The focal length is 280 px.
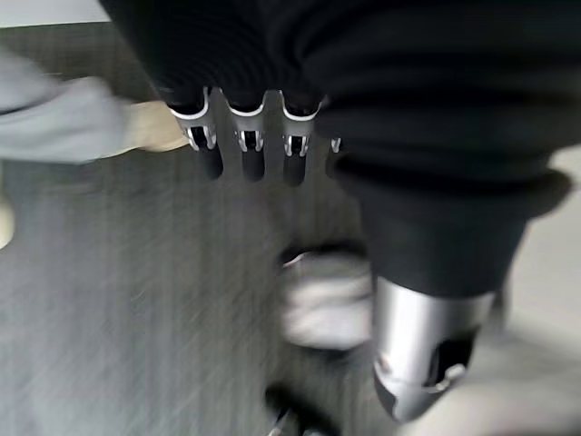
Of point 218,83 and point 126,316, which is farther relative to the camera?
point 126,316

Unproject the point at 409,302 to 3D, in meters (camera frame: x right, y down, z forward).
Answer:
(0.025, 0.015, 0.060)

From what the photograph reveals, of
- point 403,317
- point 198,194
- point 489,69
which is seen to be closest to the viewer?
point 489,69

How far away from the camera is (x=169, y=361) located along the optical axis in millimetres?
646

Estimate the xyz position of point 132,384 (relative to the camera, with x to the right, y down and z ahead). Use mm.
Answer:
(-378, 345, 651)

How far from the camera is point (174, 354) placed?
645mm

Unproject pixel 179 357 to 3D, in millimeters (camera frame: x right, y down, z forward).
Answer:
(-266, 279, 645)

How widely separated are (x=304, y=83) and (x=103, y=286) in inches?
29.09

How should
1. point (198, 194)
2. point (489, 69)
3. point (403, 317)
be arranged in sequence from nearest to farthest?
point (489, 69)
point (403, 317)
point (198, 194)

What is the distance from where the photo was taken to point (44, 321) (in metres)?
0.649

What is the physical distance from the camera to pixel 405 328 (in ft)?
0.209

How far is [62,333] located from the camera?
65.1cm

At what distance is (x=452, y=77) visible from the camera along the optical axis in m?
0.040

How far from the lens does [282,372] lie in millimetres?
643

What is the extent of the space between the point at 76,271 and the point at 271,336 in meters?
0.469

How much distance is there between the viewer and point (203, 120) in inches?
5.28

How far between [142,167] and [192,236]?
0.607ft

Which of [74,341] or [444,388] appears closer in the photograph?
[444,388]

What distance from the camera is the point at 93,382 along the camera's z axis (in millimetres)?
654

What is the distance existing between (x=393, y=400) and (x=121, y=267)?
2.313ft

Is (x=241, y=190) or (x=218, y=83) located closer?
(x=218, y=83)

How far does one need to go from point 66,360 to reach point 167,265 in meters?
0.330

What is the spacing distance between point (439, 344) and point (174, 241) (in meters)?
0.645
